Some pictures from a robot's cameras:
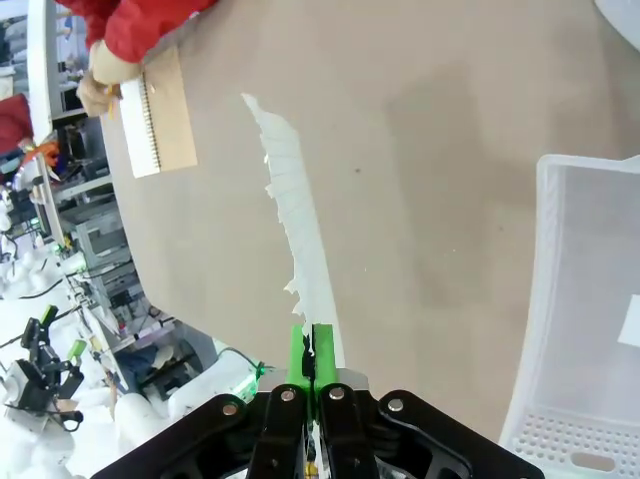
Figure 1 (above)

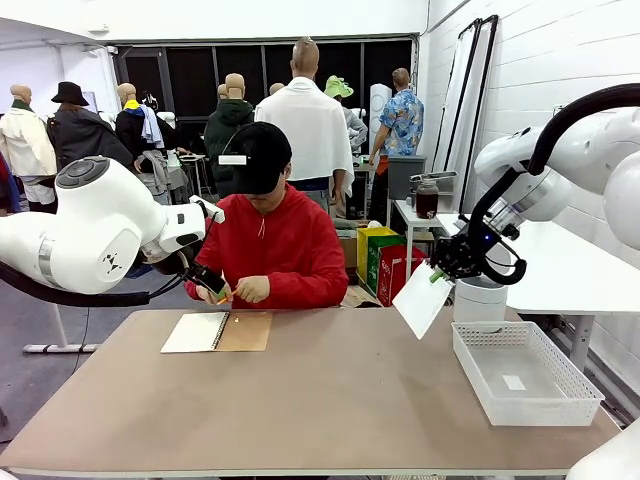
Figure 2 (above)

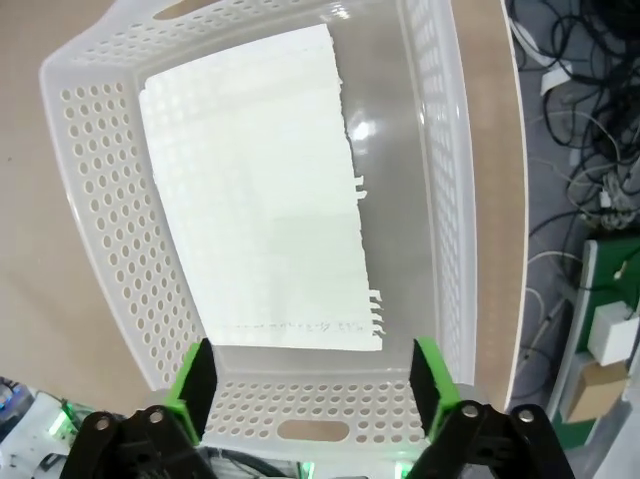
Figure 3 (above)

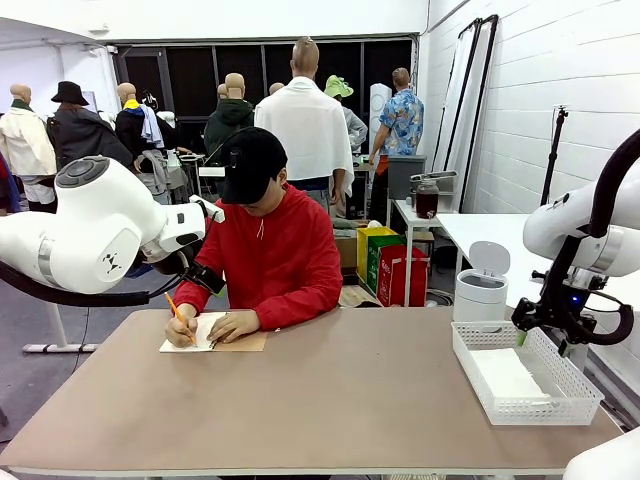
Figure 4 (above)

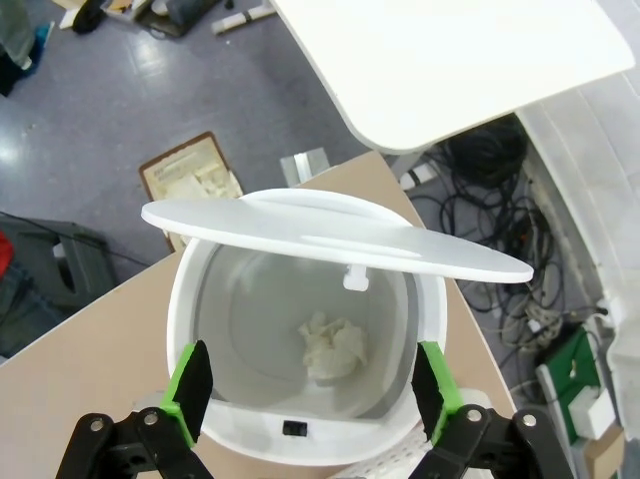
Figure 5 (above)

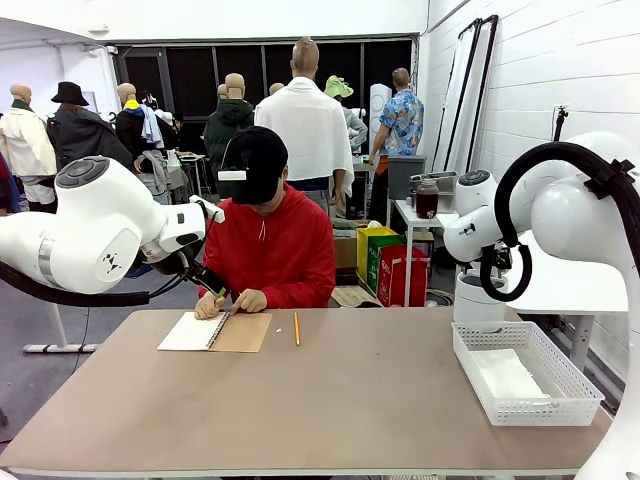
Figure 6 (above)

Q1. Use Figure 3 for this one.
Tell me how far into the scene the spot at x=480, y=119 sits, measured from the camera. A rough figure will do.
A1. approximately 187 mm

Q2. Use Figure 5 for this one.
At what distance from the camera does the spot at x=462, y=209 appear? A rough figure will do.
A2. approximately 1251 mm

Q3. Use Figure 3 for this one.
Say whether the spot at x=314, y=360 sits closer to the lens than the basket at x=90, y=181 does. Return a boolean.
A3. false

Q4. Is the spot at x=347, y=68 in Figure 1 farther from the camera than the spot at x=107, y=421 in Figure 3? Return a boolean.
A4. true

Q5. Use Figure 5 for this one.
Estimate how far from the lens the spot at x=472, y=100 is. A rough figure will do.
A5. approximately 347 mm

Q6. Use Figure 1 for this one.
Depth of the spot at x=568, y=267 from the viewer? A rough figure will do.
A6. approximately 259 mm

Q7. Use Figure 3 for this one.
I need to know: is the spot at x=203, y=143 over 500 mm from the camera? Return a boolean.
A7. false

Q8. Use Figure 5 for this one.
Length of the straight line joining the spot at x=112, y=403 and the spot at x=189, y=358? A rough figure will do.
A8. approximately 236 mm

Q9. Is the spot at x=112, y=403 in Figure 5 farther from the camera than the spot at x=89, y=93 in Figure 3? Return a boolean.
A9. true

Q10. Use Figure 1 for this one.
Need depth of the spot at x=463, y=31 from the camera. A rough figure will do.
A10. approximately 248 mm

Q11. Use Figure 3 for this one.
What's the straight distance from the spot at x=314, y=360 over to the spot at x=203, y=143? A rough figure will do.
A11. approximately 183 mm

